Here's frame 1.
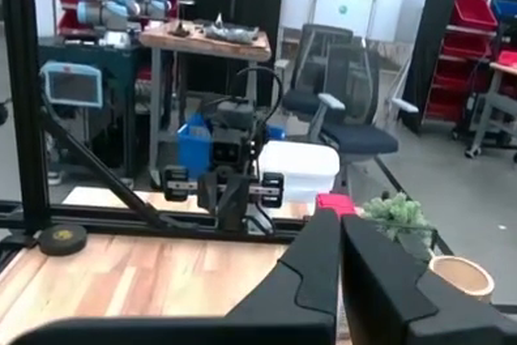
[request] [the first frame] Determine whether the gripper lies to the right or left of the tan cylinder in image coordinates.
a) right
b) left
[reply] b)
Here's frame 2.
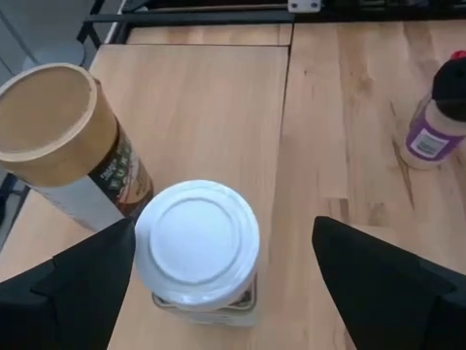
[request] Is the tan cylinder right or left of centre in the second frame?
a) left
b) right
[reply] a)
